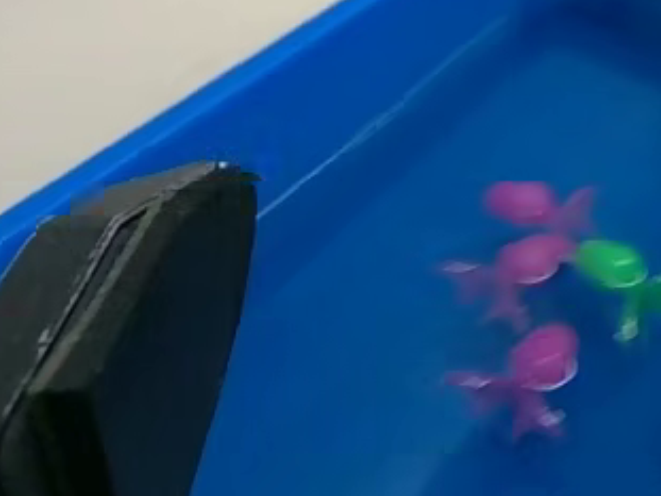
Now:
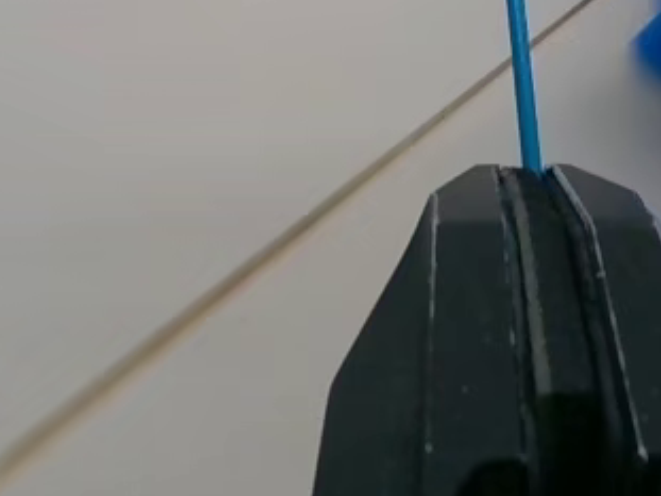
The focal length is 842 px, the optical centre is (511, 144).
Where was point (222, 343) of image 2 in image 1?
out of view
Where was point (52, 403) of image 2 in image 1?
out of view
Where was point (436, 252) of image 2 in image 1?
on the gripper
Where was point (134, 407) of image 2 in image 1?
out of view
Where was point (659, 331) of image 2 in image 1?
on the gripper
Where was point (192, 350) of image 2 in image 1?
out of view
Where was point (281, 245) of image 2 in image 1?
out of view
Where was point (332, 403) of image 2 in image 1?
on the gripper
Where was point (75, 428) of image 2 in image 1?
out of view
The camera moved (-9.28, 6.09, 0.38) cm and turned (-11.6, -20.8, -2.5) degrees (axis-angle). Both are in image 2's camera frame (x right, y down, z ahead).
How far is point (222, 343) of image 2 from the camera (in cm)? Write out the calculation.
Match in image 1: out of view, so can't triangulate
Depth ≈ 24.7 cm
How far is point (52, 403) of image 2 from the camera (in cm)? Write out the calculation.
Match in image 1: out of view, so can't triangulate
Depth ≈ 24.9 cm
